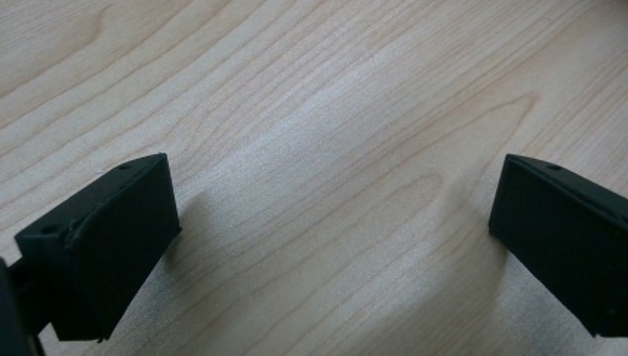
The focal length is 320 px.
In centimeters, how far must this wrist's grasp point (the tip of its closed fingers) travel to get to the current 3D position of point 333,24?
6.8

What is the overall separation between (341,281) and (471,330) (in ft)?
0.121

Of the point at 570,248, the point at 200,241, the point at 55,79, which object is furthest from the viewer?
the point at 55,79

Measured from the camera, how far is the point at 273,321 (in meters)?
0.086

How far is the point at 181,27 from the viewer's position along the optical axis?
12.4 centimetres

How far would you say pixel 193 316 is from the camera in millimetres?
86

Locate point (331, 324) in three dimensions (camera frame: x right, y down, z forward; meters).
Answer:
(0.005, 0.039, 0.086)

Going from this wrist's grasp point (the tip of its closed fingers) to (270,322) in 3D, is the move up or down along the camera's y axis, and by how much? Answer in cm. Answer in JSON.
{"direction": "down", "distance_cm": 3.2}

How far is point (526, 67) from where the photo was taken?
0.387ft

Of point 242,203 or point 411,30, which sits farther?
point 411,30

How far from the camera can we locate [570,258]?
0.208 ft

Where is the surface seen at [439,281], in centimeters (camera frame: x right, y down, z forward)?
(3.6, 2.9, 9.0)

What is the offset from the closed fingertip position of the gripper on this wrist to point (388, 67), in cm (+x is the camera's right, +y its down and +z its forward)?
(1.7, -4.7, 0.5)

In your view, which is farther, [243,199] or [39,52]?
[39,52]

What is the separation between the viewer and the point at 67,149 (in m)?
0.104

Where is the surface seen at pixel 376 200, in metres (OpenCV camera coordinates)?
(0.020, 0.007, 0.098)

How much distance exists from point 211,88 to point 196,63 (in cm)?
1.3

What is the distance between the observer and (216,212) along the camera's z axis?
3.80 inches

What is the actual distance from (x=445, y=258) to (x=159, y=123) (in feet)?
0.328

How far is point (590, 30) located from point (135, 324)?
7.42 inches

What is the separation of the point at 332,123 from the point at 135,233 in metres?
0.067

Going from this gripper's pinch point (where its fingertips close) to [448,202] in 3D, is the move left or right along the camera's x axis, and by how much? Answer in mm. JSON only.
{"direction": "right", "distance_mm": 31}

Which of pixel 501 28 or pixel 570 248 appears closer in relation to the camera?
pixel 570 248

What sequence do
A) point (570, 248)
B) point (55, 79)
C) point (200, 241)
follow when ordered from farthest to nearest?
point (55, 79), point (200, 241), point (570, 248)

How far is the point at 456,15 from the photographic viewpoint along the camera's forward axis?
5.02 inches

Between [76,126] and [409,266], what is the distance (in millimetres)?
116

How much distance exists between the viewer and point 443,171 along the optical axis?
102 mm
